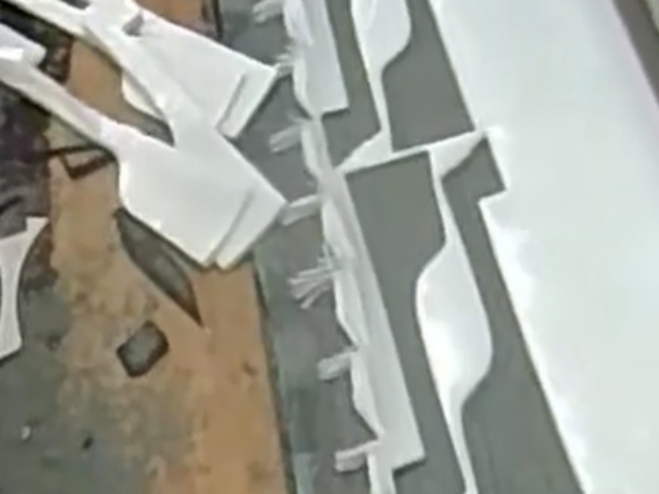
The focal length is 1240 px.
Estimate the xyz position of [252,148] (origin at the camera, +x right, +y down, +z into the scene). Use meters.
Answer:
(-0.043, -0.057, 0.709)

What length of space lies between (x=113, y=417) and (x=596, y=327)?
242 millimetres

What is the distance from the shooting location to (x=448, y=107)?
701 millimetres

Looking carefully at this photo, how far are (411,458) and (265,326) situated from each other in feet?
0.361

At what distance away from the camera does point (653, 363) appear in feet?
1.951

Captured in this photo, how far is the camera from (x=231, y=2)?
78.8 centimetres

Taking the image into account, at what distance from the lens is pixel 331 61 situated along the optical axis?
724 millimetres

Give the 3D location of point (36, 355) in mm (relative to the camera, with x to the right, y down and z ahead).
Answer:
(-148, 54, 647)

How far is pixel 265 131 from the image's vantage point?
70.8 cm

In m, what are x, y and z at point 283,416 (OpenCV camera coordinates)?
(-0.022, 0.082, 0.618)

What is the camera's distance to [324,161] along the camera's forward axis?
0.694 metres

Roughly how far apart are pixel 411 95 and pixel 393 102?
0.038 feet

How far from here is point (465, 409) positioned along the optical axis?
61.0 cm

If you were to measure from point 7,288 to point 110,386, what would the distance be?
0.296 ft

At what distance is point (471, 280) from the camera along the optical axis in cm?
64.6

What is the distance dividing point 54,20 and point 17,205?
0.140m

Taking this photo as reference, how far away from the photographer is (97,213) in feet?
2.287

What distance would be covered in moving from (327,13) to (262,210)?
14.9cm
